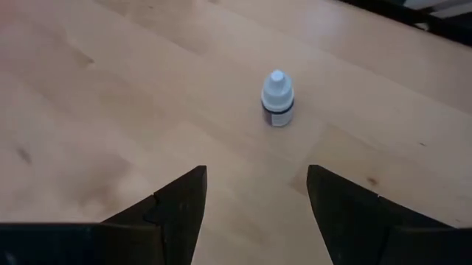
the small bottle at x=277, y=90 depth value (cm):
12.2
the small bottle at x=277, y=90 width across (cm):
1.8
